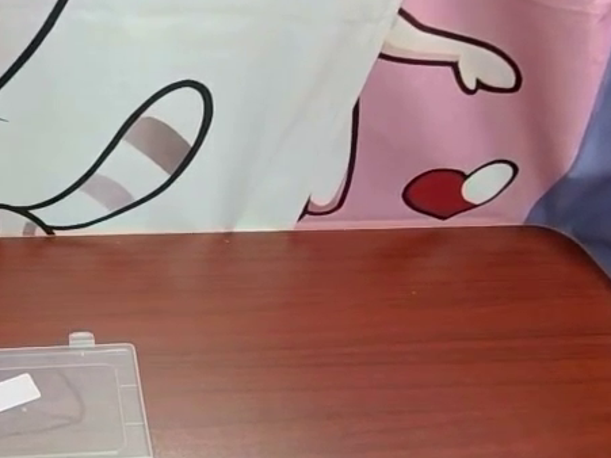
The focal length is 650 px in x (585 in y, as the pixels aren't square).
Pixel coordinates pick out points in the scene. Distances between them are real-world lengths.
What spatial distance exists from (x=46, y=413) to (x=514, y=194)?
561mm

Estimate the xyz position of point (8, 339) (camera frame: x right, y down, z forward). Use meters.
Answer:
(-0.256, 0.105, 0.524)

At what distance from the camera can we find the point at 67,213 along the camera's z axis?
634 mm

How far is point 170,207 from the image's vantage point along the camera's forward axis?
67.1 cm

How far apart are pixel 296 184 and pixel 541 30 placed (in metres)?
0.239

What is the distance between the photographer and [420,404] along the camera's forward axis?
59.4cm

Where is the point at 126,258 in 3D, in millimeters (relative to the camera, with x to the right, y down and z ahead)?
(-188, 32, 684)

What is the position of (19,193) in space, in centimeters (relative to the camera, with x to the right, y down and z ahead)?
(-27.4, -4.4, 59.9)

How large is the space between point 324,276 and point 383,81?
0.739 feet

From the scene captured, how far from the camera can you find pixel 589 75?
2.210ft

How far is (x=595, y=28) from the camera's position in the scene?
632 millimetres

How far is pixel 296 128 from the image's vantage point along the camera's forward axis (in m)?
0.645

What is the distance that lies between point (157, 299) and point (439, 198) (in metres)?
0.330

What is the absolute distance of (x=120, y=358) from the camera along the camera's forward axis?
1.783ft

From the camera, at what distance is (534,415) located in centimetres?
61.4

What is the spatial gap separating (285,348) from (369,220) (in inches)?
8.86

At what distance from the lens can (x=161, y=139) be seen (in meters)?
0.608
